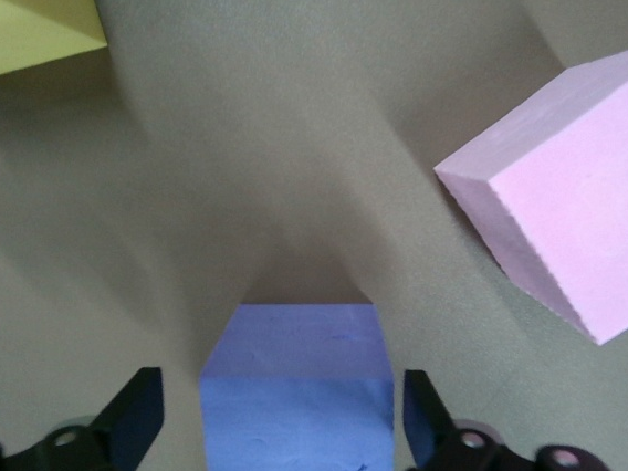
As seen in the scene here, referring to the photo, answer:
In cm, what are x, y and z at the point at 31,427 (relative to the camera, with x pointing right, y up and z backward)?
(-13.5, -9.2, -20.2)

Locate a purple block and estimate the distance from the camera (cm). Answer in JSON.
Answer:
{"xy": [295, 351], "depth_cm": 14.4}

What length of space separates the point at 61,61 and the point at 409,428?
190mm

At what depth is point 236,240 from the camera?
0.181 m

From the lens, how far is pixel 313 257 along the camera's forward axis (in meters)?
0.181

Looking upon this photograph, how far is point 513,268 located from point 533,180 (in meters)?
0.053

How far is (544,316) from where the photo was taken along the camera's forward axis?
0.604ft

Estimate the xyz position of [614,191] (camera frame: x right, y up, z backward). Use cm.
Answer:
(8.0, 1.2, -11.4)

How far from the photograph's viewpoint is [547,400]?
0.192m

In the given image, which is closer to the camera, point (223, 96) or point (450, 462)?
point (450, 462)

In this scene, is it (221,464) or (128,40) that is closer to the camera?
(221,464)

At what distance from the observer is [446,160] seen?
168 millimetres

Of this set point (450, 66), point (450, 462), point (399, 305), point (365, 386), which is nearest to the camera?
point (450, 462)

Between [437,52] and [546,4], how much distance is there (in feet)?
0.141

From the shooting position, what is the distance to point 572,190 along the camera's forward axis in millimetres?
114

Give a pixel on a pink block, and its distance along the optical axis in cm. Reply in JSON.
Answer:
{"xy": [572, 218], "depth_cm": 11.6}

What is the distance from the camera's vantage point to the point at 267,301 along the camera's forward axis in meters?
0.186

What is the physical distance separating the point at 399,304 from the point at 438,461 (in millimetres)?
92

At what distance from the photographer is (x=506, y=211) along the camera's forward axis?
11.6 centimetres
